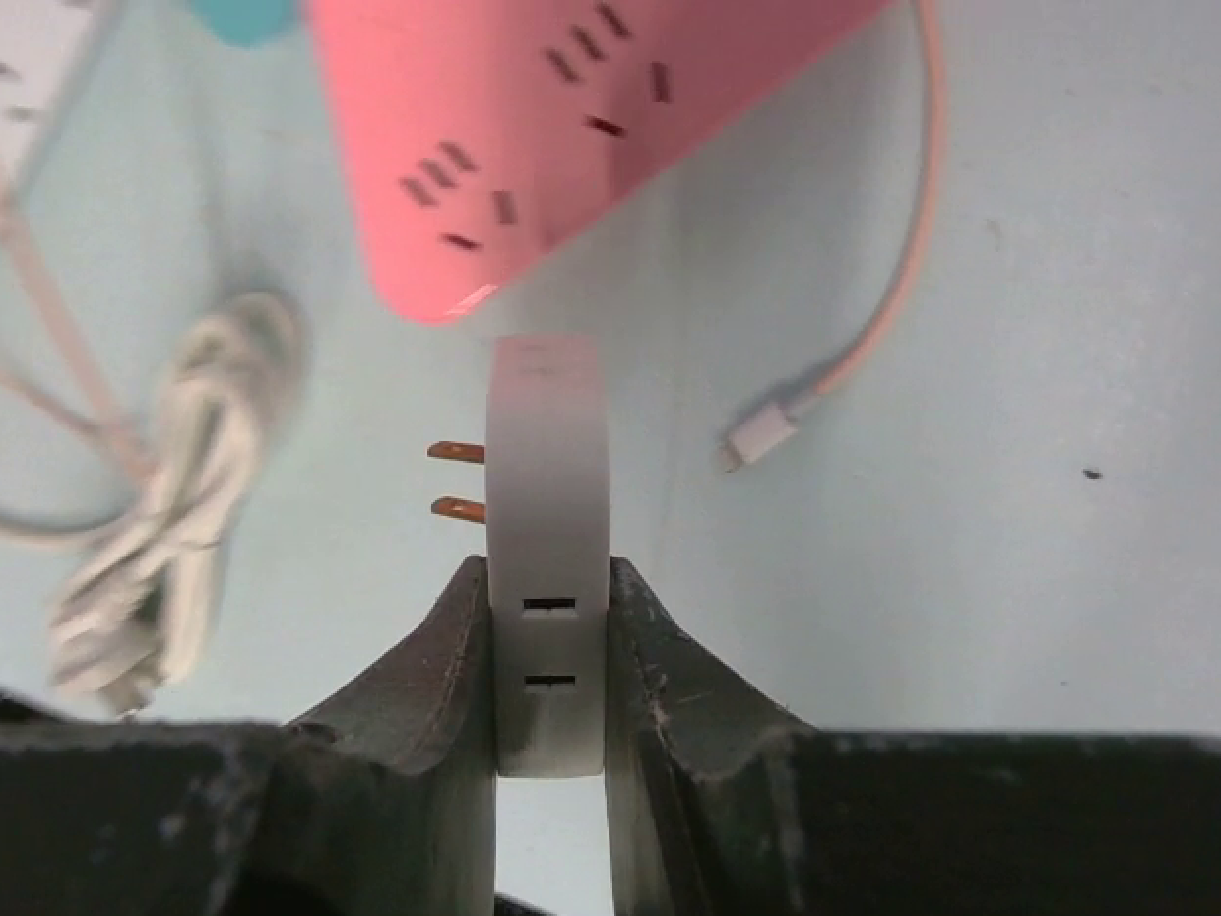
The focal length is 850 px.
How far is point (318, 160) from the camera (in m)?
0.235
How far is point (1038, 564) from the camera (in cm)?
19.3
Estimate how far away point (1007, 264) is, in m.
0.178
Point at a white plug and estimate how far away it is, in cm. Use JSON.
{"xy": [550, 513], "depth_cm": 11.3}
